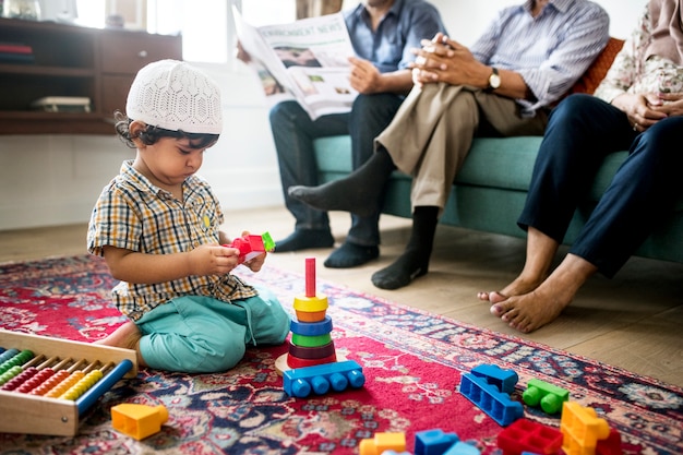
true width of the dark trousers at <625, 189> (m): 0.37
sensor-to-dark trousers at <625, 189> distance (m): 2.41
